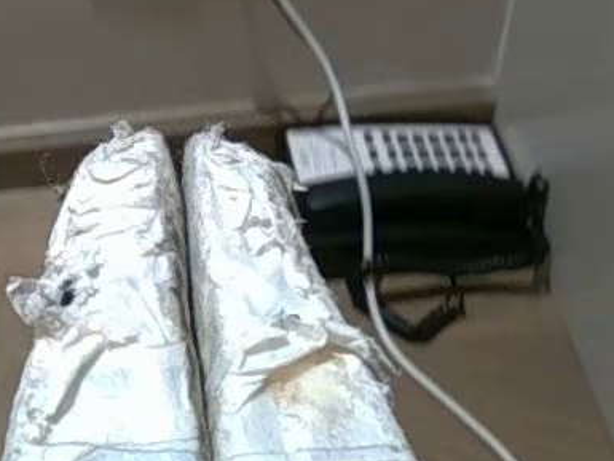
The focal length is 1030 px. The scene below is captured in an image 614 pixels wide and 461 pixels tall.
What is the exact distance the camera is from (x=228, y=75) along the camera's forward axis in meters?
0.987

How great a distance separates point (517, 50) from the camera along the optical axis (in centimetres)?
98.6

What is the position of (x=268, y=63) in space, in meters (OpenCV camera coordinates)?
(-0.041, -0.157, 0.987)

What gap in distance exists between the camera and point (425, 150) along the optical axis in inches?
40.06

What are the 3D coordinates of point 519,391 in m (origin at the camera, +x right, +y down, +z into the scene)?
(0.166, 0.133, 0.899)

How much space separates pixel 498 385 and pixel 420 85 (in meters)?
0.307

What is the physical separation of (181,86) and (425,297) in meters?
0.297

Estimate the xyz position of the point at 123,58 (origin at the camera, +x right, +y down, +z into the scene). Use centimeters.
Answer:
(-17.2, -15.9, 94.6)

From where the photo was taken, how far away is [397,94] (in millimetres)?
1042

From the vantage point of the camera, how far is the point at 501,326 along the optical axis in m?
0.941

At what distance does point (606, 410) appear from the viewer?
0.884 meters

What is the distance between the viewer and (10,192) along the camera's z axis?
1020 mm

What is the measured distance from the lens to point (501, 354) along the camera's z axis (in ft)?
3.026

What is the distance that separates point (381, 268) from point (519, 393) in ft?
0.496

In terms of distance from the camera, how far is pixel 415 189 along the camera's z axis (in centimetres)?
94.2
